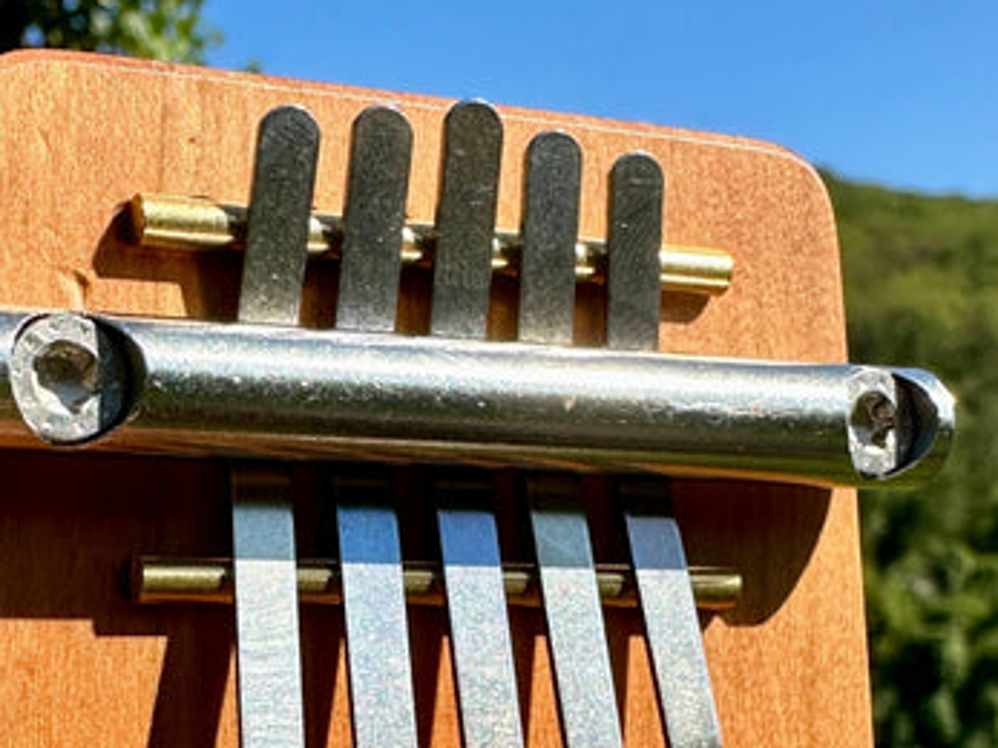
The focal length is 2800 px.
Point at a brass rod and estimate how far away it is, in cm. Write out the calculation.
Pixel: (415, 582)
Opposite edges: (127, 576), (743, 588)
Size in pixels = √((743 − 127)² + (588 − 576)²) = 616 px
Actual size ≈ 6.1 cm
Depth = focal length × actual size ÷ size in pixels = 2800 × 6.1 ÷ 616 = 27.7 cm
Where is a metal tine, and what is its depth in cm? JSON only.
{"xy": [490, 691], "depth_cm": 28.0}
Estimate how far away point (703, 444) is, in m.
0.290
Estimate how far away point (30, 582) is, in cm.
27.4
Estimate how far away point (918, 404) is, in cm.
30.3
